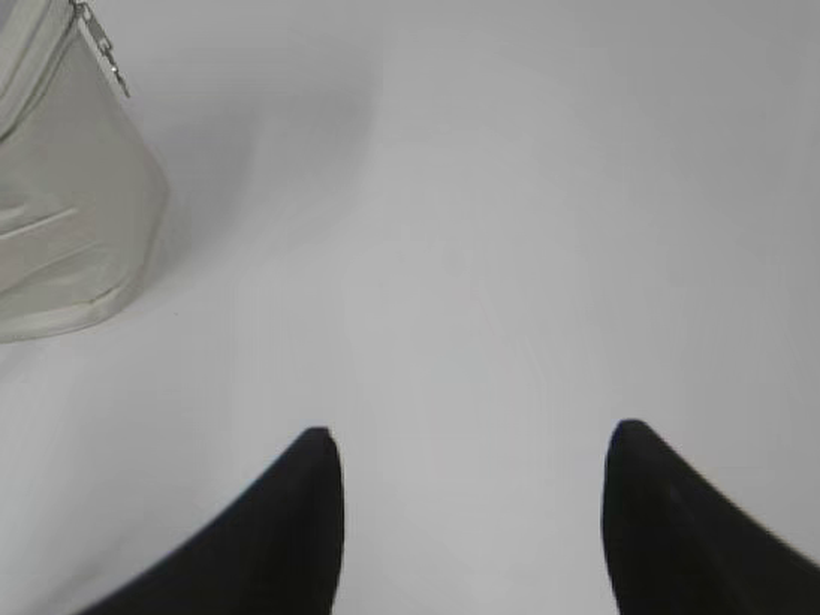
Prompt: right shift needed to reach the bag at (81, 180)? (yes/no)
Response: no

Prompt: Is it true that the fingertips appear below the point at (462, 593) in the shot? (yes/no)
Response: no

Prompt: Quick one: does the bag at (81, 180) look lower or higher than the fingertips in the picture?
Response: higher

